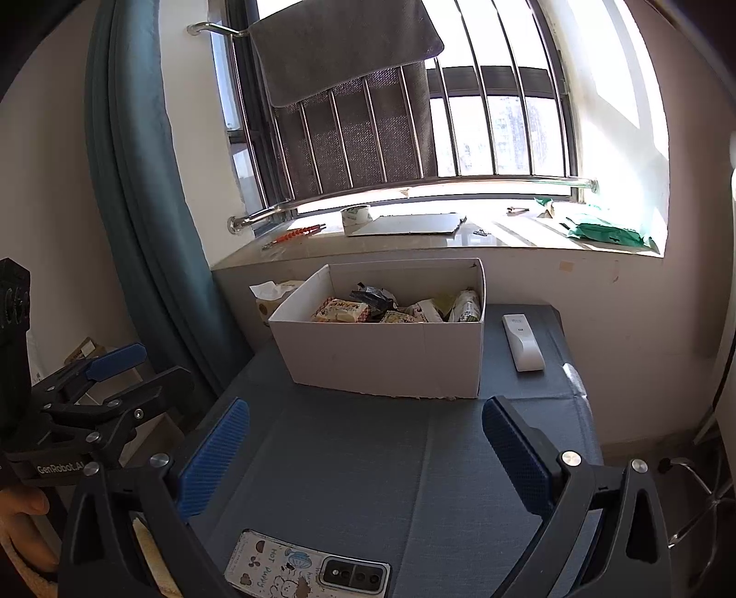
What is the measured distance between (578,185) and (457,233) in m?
0.57

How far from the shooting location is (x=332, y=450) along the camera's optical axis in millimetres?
323

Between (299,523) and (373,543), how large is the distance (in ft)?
0.27

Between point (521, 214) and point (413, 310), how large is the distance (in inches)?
20.16

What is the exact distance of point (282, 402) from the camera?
411 mm

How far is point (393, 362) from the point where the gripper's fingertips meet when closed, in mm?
224

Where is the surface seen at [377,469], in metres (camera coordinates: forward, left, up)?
(0.290, -0.017, -0.173)

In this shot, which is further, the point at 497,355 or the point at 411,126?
the point at 411,126

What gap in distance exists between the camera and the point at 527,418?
11.66 inches

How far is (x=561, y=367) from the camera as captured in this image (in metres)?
0.35

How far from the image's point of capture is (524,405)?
31.3 centimetres

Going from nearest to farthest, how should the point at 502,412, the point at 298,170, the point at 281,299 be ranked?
the point at 502,412
the point at 281,299
the point at 298,170

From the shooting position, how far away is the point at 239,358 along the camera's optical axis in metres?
0.81

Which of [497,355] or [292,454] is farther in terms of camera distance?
[497,355]

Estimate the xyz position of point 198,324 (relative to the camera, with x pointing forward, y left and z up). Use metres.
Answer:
(0.690, 0.453, -0.017)

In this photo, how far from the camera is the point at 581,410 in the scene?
0.28 m

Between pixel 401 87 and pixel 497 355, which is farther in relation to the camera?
pixel 401 87

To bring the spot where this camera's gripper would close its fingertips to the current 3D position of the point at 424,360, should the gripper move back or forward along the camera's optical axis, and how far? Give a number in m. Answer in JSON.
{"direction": "forward", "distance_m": 0.205}

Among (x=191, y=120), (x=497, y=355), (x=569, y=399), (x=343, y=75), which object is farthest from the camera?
(x=343, y=75)

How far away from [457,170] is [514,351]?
0.68 meters

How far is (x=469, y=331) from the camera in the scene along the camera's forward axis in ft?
0.97

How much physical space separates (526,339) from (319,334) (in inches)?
12.14

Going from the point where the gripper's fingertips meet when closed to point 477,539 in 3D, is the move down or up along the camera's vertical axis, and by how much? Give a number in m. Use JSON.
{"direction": "down", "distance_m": 0.175}

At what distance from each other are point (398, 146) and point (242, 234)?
25.04 inches

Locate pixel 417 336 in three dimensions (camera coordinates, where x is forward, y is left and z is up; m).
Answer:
(0.319, -0.063, -0.021)

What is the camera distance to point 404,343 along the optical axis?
1.082 feet

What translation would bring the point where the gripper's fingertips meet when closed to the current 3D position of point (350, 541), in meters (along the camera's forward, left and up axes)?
(0.088, 0.014, -0.185)
